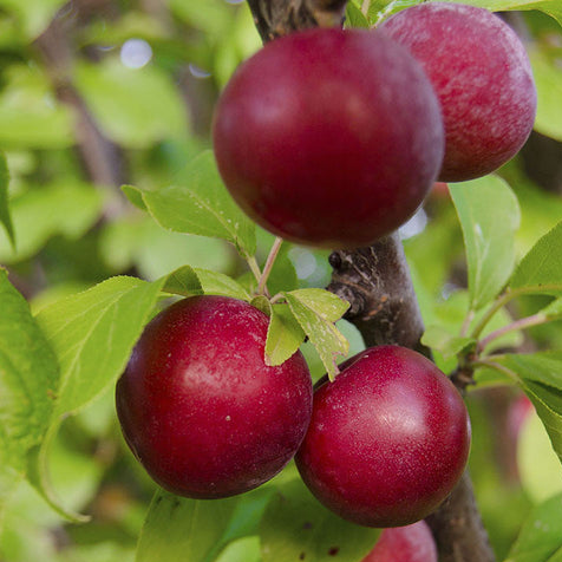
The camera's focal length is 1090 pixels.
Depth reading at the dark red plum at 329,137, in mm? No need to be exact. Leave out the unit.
217
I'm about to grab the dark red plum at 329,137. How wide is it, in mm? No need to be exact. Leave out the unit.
46
